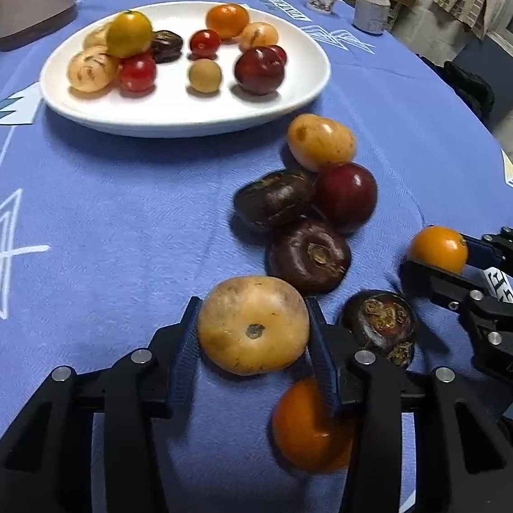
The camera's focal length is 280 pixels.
the dark red plum at (x=345, y=195)/the tan round fruit at (x=253, y=325) farther from lens: The dark red plum
the dark red plum at (x=345, y=195) width: 3.8cm
farther item, the dark dried-looking fruit at (x=379, y=326) vs the mandarin at (x=307, y=428): The dark dried-looking fruit
